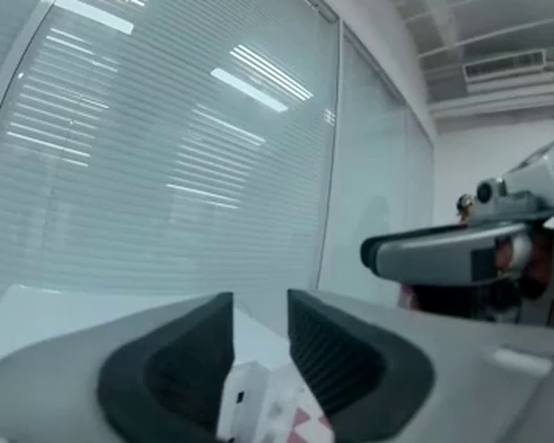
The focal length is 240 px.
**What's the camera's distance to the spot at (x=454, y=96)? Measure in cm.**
264.6 centimeters.

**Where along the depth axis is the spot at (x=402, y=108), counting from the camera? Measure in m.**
1.897 meters.

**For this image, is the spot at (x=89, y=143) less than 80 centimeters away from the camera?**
Yep.

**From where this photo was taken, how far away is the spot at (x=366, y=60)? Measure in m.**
1.380 meters.

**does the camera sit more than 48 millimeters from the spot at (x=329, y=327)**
Yep.

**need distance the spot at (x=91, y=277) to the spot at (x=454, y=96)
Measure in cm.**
410.2 centimeters.

